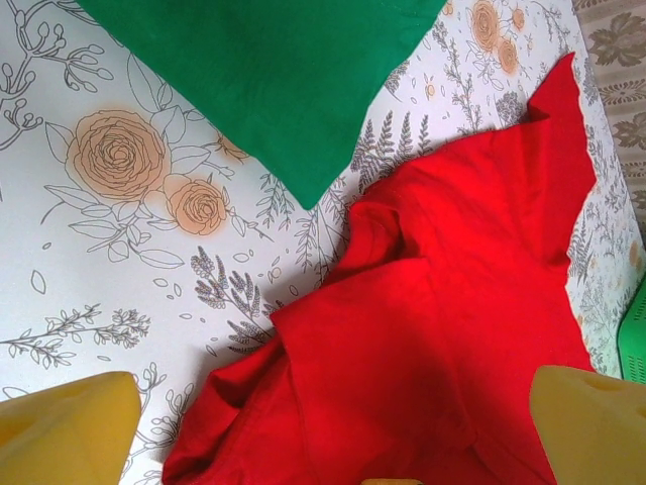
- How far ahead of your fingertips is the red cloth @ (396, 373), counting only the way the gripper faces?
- 5.0 in.
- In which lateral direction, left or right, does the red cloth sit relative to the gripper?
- Right.
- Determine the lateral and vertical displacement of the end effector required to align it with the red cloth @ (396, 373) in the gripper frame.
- 1.7 in right; 4.7 in down.
